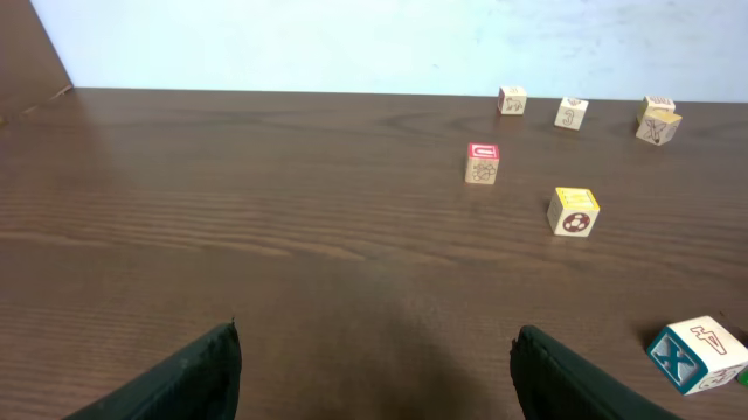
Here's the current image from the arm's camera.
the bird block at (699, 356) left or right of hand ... right
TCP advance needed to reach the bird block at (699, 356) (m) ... 0.08
